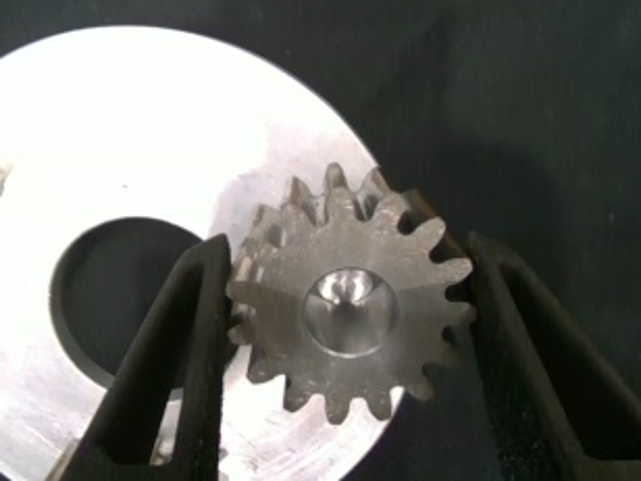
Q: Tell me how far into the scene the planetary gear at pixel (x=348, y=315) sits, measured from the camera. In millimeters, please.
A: It's about 115 millimetres away.
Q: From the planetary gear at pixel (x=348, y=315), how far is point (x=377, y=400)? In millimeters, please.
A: Somewhere around 15 millimetres.
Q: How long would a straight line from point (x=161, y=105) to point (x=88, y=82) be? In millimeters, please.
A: Estimated: 17 millimetres.
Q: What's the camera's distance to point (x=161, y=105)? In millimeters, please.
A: Around 150 millimetres.
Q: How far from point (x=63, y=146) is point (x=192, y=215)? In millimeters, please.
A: Close to 33 millimetres.
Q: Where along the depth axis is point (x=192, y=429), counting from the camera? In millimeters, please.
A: Its depth is about 77 millimetres.
